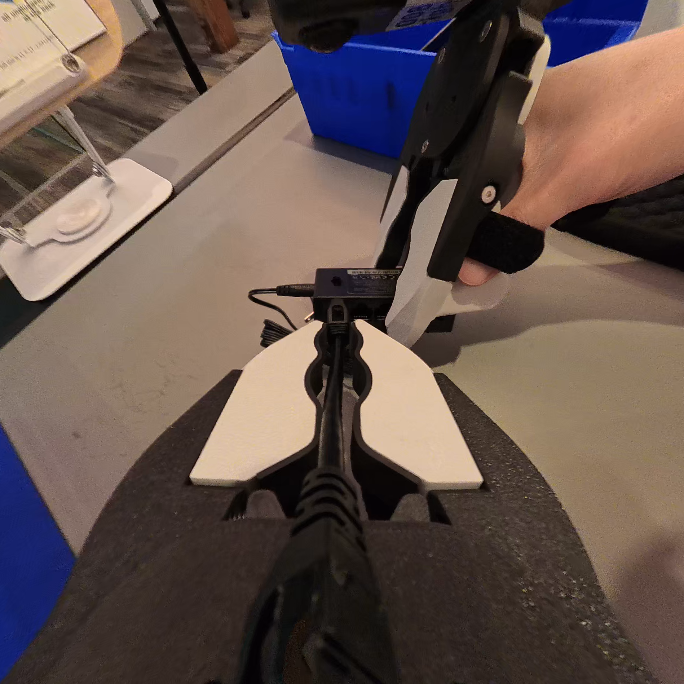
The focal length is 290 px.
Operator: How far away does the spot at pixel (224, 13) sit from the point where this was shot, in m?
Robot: About 2.190 meters from the camera.
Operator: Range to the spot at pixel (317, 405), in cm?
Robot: The spot at pixel (317, 405) sits about 8.2 centimeters away.
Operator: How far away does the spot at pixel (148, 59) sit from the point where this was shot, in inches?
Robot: Depth: 101.2 inches.
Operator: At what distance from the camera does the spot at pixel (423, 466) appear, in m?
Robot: It's roughly 0.067 meters from the lens.
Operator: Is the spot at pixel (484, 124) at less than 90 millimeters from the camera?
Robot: No.
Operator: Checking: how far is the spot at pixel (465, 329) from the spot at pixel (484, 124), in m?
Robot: Somewhere around 0.152 meters.
